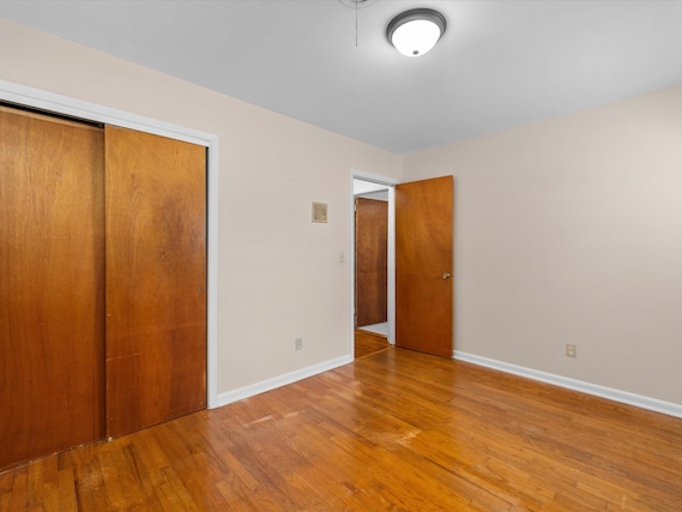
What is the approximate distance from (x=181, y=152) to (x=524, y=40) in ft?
7.79

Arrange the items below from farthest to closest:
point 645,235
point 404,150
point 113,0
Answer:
1. point 404,150
2. point 645,235
3. point 113,0

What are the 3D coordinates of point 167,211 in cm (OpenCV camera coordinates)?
(-124, -32, 232)

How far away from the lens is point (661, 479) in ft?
5.49

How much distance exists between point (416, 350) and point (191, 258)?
280 centimetres

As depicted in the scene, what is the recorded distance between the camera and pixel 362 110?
2.83 m

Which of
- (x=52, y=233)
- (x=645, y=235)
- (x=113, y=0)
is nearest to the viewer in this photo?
(x=113, y=0)

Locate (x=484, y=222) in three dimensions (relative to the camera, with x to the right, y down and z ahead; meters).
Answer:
(1.57, -0.36, 3.40)

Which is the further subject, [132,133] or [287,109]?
[287,109]

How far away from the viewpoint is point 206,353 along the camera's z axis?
2529 millimetres

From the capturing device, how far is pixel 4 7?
1704mm

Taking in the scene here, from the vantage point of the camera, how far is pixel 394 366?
3419 mm

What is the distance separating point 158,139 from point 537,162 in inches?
129

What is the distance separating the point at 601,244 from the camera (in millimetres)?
2659

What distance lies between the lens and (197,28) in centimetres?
182

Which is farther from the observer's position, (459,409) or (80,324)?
(459,409)

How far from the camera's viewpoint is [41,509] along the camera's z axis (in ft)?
5.12

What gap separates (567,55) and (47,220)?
3.34 metres

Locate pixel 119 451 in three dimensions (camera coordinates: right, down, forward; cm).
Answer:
(-136, 120, 200)

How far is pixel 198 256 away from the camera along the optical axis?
248cm

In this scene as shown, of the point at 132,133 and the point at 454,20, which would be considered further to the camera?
the point at 132,133

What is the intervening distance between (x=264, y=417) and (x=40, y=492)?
1200 mm

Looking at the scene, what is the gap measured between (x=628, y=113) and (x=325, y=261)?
290 centimetres
